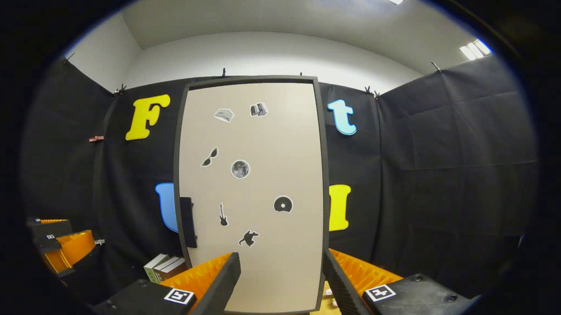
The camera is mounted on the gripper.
<question>Is it more than 200 centimeters from the camera to the point at (380, 164)? True or false?</question>
<answer>false</answer>
<question>Quick one: depth of the point at (266, 62) (centimeters)?</question>
<answer>113.9 centimeters</answer>
<question>Is the point at (369, 199) or is the point at (359, 288) the farther one from the camera?</question>
<answer>the point at (369, 199)</answer>
<question>How do the point at (345, 165) and the point at (368, 81) compare, which is closer to the camera?</question>
<answer>the point at (345, 165)</answer>
<question>Tell me the distance from the viewpoint to the point at (250, 56). Measure in centimeters.</question>
<answer>113.1 centimeters</answer>
<question>What's the 3D distance the point at (359, 288) to the point at (368, 81) (centimeters)?</question>
<answer>152.7 centimeters</answer>
